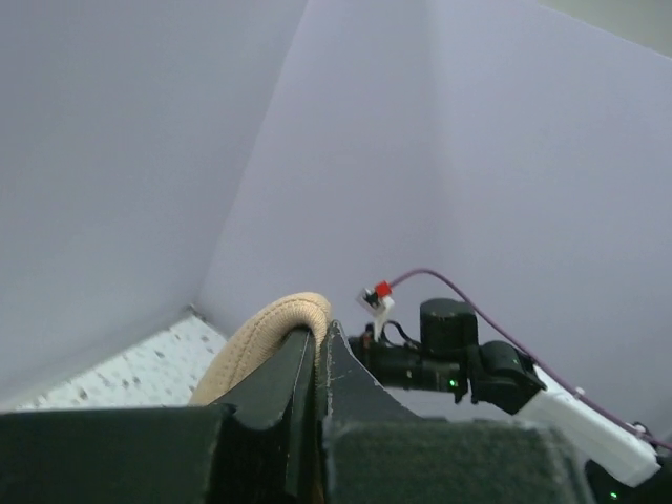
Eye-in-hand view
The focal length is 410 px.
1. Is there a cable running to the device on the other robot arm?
Yes, a purple one.
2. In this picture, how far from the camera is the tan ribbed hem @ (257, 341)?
I'd say 126 millimeters.
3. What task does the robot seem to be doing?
Handling or folding a piece of cloth.
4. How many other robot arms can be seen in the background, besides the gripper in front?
There is one other robot arm in the background.
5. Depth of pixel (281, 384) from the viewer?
Its depth is about 85 millimeters.
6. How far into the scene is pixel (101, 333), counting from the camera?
Depth: 814 millimeters.
